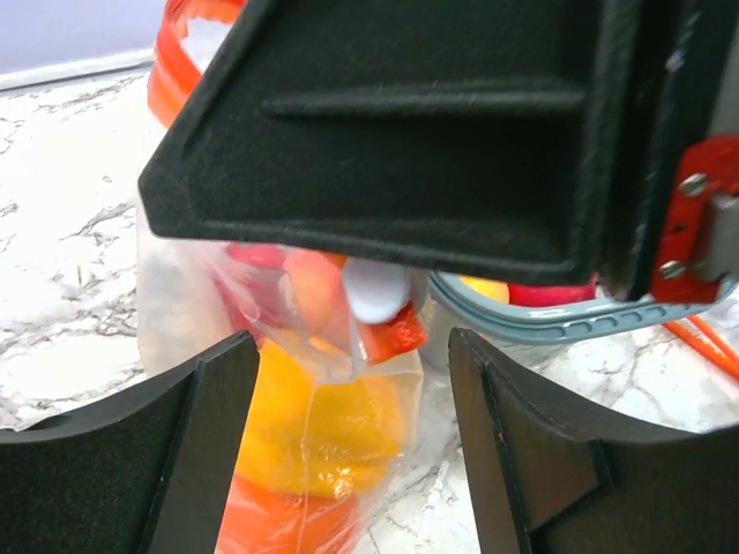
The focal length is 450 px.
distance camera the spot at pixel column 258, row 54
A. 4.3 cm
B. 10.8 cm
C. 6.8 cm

C. 6.8 cm

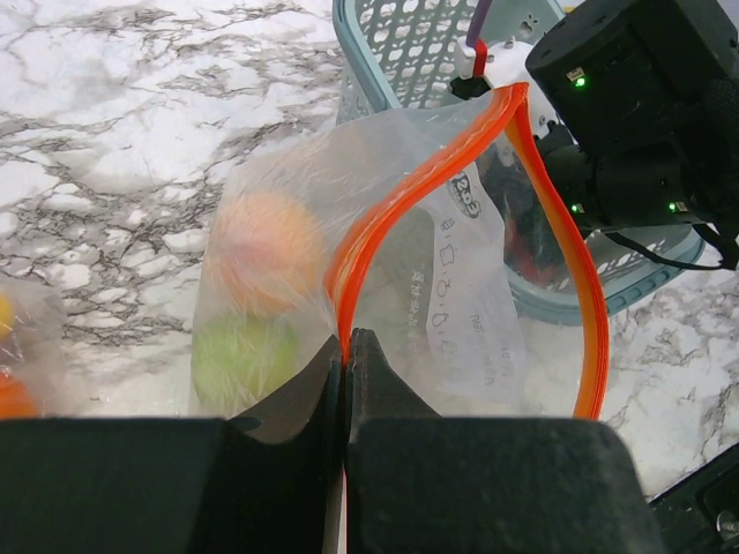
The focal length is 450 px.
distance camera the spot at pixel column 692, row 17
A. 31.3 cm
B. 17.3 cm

B. 17.3 cm

